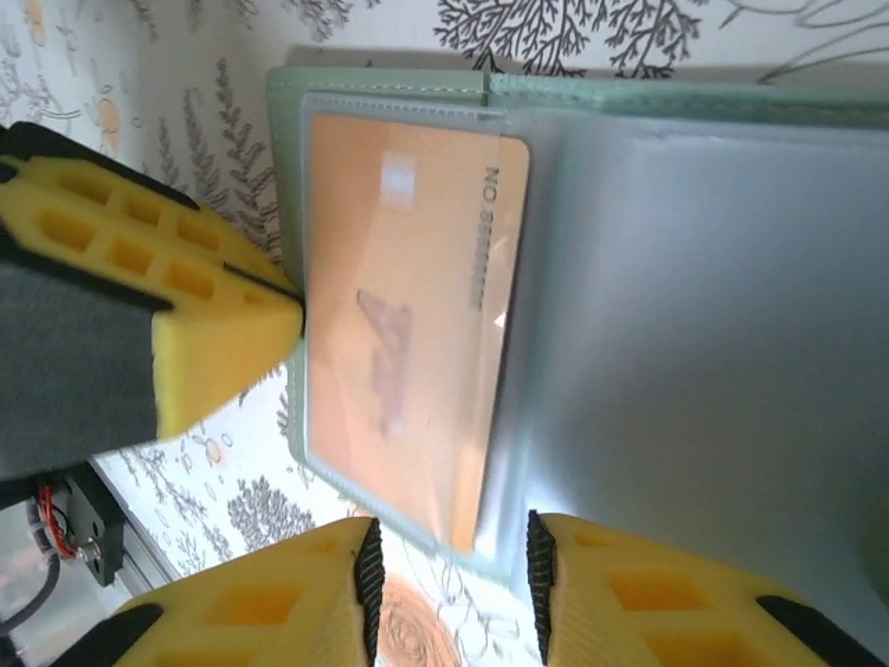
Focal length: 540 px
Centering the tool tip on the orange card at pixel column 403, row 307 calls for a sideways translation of 0.010 m to the left.
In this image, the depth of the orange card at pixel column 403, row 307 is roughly 0.111 m.
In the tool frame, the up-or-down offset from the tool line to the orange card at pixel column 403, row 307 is 0.029 m up.
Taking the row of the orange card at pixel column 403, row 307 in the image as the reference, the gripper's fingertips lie below it.
